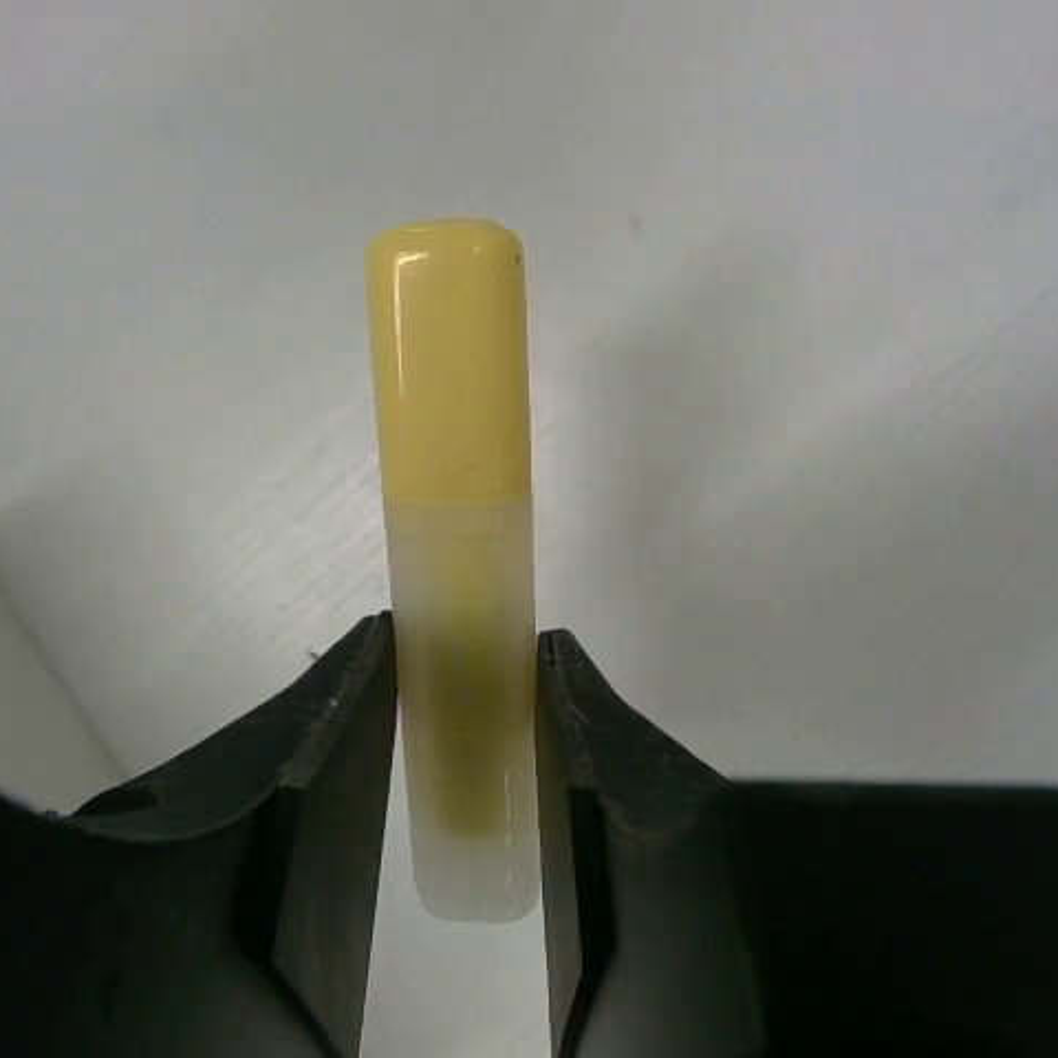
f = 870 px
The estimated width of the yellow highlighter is 2.2 centimetres.
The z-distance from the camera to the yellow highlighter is 11.7 centimetres.
